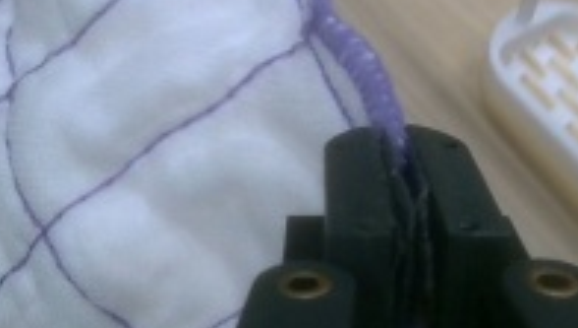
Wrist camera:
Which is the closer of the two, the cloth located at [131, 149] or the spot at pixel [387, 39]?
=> cloth located at [131, 149]
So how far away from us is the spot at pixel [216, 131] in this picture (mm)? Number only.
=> 122
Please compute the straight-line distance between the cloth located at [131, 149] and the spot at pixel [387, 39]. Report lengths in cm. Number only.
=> 21.8
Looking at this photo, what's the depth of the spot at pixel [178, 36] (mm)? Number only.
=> 132
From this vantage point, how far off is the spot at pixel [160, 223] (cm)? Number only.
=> 12.3
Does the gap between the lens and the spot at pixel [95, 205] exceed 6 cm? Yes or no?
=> yes
